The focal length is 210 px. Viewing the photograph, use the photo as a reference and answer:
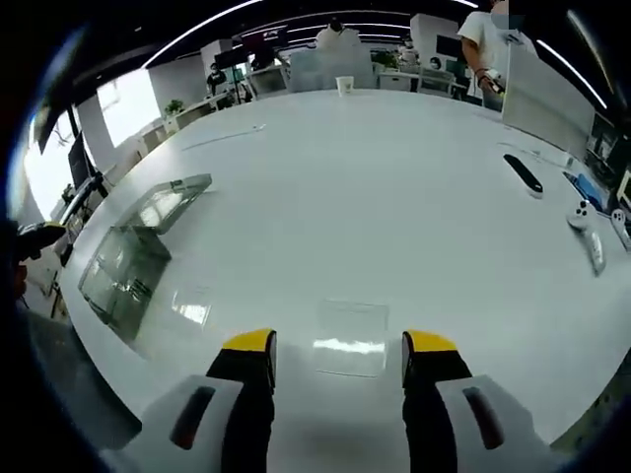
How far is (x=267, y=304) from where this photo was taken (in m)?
0.147

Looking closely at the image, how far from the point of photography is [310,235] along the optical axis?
0.625ft

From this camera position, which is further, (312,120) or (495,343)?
(312,120)

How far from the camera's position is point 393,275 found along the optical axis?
0.155 metres

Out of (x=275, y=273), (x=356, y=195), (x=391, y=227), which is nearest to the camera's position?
(x=275, y=273)

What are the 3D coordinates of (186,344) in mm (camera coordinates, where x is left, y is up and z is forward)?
(119, -86, 123)

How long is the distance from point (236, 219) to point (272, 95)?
2249mm

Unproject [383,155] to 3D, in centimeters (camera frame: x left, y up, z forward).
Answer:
(-7.6, 12.6, 28.8)

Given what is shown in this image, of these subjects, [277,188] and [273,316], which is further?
[277,188]

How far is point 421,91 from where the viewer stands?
6.384 ft

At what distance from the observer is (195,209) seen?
9.65 inches

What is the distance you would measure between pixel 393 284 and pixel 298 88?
4.025 ft

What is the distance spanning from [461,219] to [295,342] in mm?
195

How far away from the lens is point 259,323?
0.137m

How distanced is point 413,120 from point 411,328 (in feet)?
1.554

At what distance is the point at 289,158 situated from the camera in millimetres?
306

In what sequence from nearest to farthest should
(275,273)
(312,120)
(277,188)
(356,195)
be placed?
(275,273)
(356,195)
(277,188)
(312,120)

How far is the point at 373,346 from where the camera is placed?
12.0cm

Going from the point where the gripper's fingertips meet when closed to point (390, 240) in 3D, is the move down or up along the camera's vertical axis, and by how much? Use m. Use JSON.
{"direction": "up", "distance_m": 0.054}

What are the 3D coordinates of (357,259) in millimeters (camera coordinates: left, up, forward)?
(-20, -17, 168)

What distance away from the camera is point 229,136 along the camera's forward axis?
0.460 meters

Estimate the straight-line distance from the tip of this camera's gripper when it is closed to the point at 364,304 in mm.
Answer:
20

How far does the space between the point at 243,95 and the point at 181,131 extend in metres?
3.633

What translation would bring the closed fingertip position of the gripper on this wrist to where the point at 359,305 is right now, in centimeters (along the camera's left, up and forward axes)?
(-0.8, 0.8, 1.3)

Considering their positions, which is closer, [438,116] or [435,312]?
[435,312]

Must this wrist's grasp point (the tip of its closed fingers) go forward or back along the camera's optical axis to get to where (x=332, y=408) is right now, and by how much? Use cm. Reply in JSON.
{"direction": "back", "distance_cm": 3.3}

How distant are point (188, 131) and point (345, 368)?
1066mm
